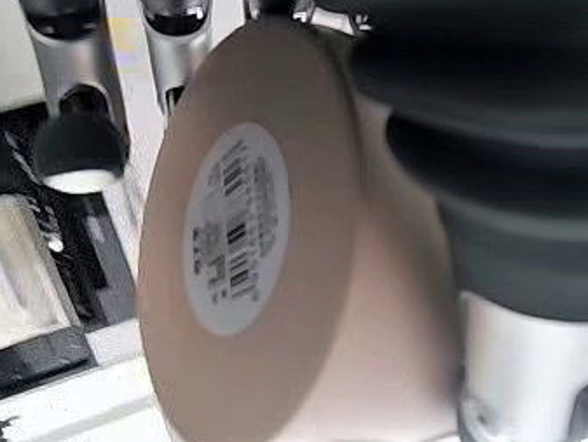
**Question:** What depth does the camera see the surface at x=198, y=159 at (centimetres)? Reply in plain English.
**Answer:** I'd say 11.9 cm.

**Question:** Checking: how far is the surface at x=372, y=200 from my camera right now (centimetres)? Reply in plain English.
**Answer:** Looks like 8.2 cm.

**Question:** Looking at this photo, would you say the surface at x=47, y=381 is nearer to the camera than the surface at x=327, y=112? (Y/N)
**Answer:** N

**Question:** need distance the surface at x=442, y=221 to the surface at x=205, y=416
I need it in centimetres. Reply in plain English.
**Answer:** I'd say 5.9 cm.

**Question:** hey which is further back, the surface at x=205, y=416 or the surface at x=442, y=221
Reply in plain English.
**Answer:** I think the surface at x=205, y=416.

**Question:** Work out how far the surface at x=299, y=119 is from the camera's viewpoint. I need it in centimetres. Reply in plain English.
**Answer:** The surface at x=299, y=119 sits about 9.4 cm away.

